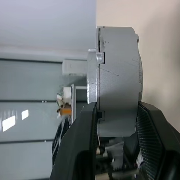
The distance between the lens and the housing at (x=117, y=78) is 8.5 cm.
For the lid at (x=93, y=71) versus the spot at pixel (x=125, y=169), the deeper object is the spot at pixel (x=125, y=169).
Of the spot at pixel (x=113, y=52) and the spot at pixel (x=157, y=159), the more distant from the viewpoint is the spot at pixel (x=113, y=52).
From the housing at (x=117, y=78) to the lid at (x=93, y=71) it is 1.9 cm.
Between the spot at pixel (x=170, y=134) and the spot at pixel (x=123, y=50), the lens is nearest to the spot at pixel (x=170, y=134).
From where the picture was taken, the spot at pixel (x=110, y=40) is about 9.2 cm away.
